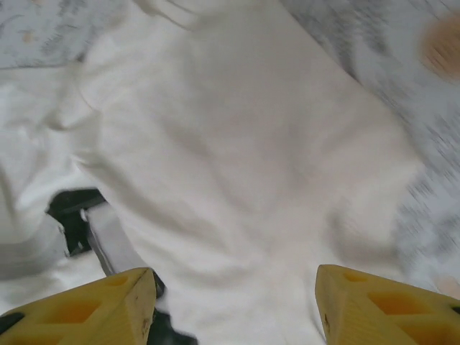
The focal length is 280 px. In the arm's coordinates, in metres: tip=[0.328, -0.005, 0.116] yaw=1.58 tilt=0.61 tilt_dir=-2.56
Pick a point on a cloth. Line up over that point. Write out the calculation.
Cloth: at (372, 37)
Where the gripper would land: (288, 233)
Offset right in the image ≈ 0.058 m
Offset up in the image ≈ 0.122 m
Image right, in the arm's axes = (cos(yaw), sin(yaw)) = (cos(1.58), sin(1.58)) = (-0.009, 1.000)
Image up, in the arm's axes = (-sin(yaw), cos(yaw)) = (-1.000, -0.009)
Move = offset right · image right + offset up · image up = 0.058 · (-0.009, 1.000) + 0.122 · (-1.000, -0.009) = (-0.123, 0.057) m
Goal = tip + move = (0.328, -0.005) + (-0.123, 0.057) = (0.205, 0.052) m
Distance to move = √((-0.123)² + 0.057²) = 0.136 m
Already lined up (within 0.02 m)? 0.136 ≥ 0.02, so no
